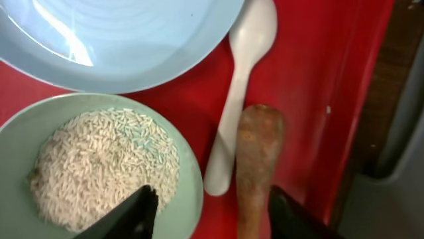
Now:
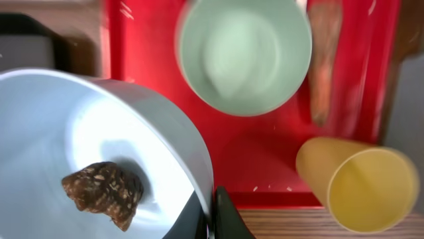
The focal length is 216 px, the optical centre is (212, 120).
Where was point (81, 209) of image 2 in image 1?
out of view
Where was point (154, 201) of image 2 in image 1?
out of view
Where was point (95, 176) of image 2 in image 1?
out of view
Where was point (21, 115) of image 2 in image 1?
out of view
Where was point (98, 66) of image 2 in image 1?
out of view
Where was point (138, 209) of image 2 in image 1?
out of view
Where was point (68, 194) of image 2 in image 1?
out of view
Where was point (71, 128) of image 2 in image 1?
out of view
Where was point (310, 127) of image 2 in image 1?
out of view
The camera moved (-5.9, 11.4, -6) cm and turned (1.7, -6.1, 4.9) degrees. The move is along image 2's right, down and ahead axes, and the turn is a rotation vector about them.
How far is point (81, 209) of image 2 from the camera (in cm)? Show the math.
Match in image 1: out of view, so can't triangulate
Estimated depth ~ 11.5 cm
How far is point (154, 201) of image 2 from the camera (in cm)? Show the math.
Match in image 1: out of view, so can't triangulate
Estimated depth ~ 13.6 cm
